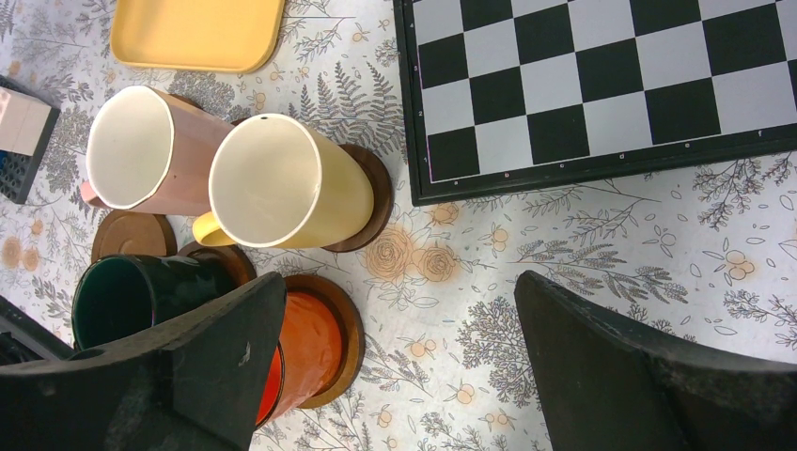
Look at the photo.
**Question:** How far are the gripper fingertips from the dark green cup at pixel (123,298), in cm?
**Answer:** 30

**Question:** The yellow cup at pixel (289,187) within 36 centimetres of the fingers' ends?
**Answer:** yes

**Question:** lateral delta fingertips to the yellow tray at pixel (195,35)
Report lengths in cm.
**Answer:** 21 left

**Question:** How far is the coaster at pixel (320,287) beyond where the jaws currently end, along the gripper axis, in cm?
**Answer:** 10

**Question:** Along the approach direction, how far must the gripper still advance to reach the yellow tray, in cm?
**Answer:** 34

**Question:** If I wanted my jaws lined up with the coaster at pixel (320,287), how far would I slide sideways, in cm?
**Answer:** 7 left

